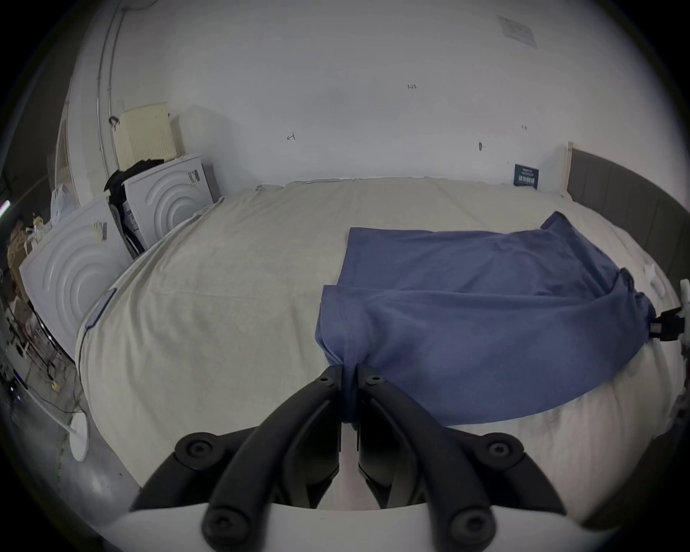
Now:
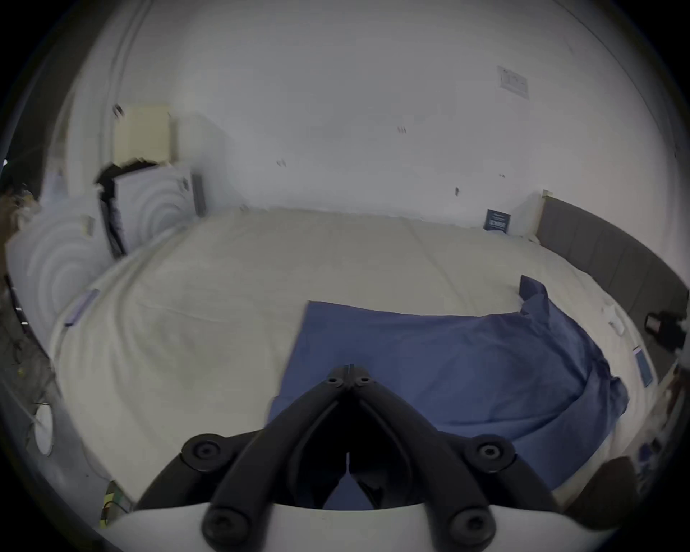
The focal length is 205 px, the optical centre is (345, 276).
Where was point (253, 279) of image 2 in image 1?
[271, 248]
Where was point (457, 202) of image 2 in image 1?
[480, 159]
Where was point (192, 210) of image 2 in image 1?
[207, 200]
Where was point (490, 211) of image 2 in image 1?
[517, 167]
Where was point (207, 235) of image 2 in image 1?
[223, 216]
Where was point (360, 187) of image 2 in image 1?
[378, 151]
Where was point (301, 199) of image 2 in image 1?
[318, 171]
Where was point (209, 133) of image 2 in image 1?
[213, 123]
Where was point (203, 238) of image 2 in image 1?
[219, 219]
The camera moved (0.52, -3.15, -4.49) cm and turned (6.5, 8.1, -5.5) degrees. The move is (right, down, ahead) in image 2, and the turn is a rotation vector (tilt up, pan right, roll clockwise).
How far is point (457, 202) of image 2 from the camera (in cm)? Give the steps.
Match in image 1: (480, 159)
Lens distortion: too large to triangulate
Estimated depth ≈ 97.8 cm
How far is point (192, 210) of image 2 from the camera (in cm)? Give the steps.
Match in image 1: (207, 200)
Lens distortion: too large to triangulate
Estimated depth ≈ 103.7 cm
